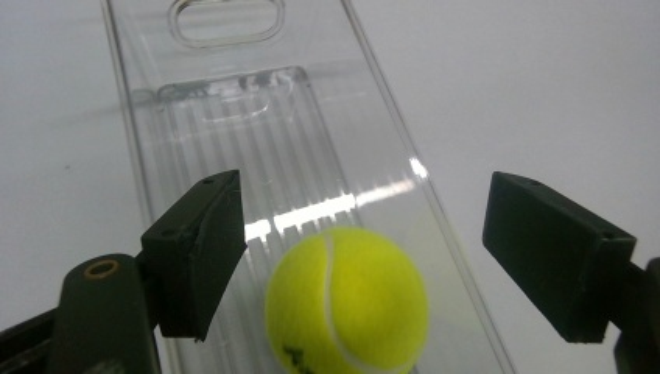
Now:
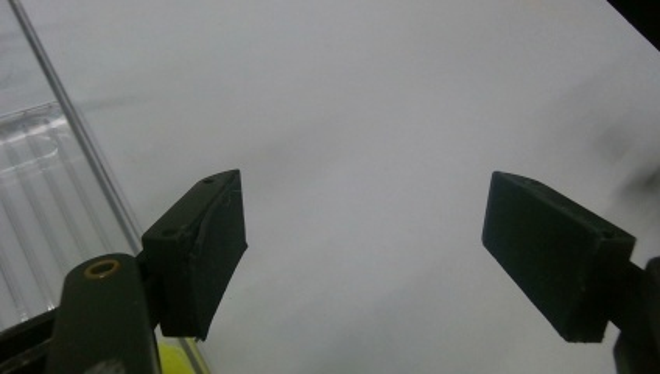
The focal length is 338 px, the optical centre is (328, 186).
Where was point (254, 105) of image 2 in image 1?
[447, 101]
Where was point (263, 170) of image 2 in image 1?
[452, 163]
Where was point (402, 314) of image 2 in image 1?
hidden
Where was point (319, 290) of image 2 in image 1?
[495, 286]
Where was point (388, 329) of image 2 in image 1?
[556, 341]
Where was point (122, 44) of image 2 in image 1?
[340, 26]
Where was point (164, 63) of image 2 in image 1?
[373, 48]
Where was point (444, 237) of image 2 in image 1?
hidden
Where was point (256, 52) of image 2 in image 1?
[450, 52]
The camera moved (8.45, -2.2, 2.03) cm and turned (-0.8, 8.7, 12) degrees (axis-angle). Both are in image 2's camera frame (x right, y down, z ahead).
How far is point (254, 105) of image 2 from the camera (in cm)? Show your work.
Match in image 1: (447, 101)
Lens distortion: small
Without the rotation = (447, 101) rotated by (0.8, -8.7, -12) degrees = (373, 82)
Parallax in x = 373 - 254 = 119 px
Pixels from centre = 373 - 328 = 45 px
Depth = (focal length * move right - pixels from centre * move ahead) / parallax = (338 * 8.45 - 45 * 2.03) / 119 = (2856.1 - 91.35) / 119 = 2764.75 / 119 = 23.2 cm
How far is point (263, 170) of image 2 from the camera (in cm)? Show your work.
Match in image 1: (452, 163)
Lens distortion: small
Without the rotation = (452, 163) rotated by (0.8, -8.7, -12) degrees = (389, 140)
Parallax in x = 389 - 263 = 126 px
Pixels from centre = 389 - 328 = 61 px
Depth = (focal length * move right - pixels from centre * move ahead) / parallax = (338 * 8.45 - 61 * 2.03) / 126 = (2856.1 - 123.83) / 126 = 2732.27 / 126 = 21.7 cm
